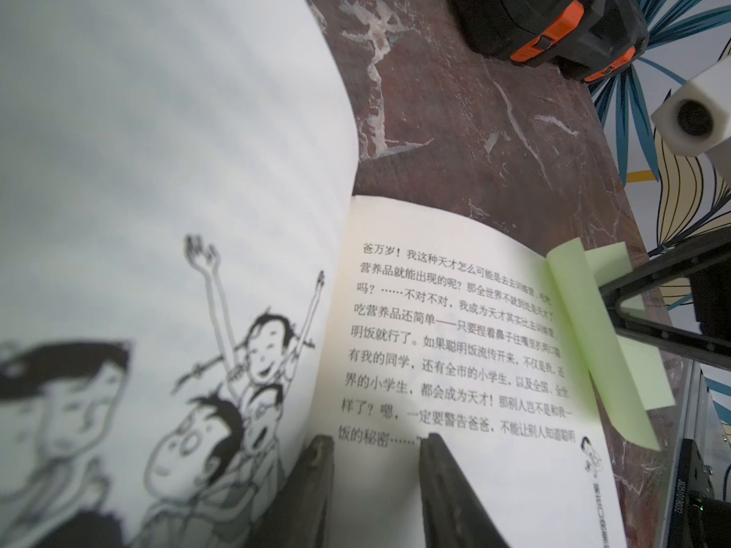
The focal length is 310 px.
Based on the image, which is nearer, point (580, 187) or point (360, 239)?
point (360, 239)

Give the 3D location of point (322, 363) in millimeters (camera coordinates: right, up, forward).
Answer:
(-15, -29, 109)

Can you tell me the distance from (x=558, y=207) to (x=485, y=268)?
21.4 centimetres

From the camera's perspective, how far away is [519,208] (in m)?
0.253

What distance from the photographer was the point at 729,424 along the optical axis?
0.509 metres

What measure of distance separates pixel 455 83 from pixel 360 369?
22.0 centimetres

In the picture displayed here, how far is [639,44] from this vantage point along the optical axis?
38.5 centimetres

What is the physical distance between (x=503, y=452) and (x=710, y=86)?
0.187m

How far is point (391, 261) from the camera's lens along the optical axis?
128 mm

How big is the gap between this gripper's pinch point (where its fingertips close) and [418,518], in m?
0.030

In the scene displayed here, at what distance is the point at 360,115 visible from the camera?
167 mm

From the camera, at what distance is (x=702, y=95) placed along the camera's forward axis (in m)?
0.143

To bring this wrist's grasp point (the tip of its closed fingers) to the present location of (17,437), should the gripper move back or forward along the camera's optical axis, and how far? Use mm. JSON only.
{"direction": "back", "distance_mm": 46}

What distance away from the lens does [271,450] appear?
0.078 meters

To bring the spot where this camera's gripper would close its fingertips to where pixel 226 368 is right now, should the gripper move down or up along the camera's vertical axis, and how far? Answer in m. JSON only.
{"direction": "up", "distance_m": 0.032}

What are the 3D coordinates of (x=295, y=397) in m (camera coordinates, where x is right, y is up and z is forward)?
(-0.020, -0.033, 0.088)

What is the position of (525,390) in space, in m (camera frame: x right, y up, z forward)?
(0.072, -0.049, 0.136)

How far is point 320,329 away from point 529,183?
9.96 inches

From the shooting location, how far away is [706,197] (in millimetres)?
450

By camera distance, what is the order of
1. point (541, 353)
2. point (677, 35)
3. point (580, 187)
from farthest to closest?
point (677, 35), point (580, 187), point (541, 353)

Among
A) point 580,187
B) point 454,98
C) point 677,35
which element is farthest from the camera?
point 677,35

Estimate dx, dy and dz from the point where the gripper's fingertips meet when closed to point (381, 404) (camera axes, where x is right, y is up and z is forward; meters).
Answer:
(0.003, 0.006, 0.014)

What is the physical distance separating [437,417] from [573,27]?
1.057 ft

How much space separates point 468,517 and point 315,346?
0.058 meters

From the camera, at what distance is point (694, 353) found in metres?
0.133

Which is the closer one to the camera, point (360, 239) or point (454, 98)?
point (360, 239)

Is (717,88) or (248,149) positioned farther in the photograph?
(717,88)
